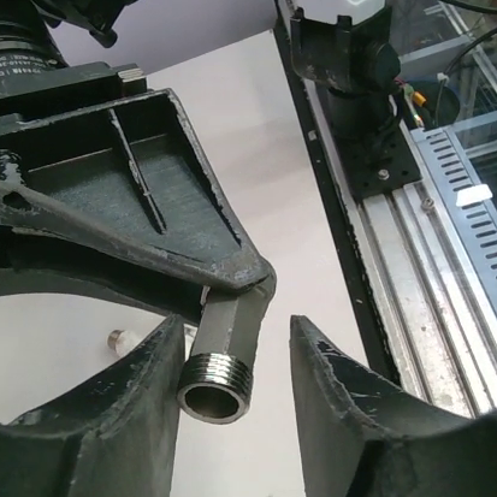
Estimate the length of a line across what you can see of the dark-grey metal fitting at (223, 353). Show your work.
Physical span ≈ 3.7 cm
Opposite edges: (208, 421), (236, 295)
Apparent span = sqrt((236 - 208)^2 + (421 - 295)^2) = 129 px
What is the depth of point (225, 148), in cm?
58.1
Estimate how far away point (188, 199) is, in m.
0.15
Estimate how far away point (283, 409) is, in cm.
39.9
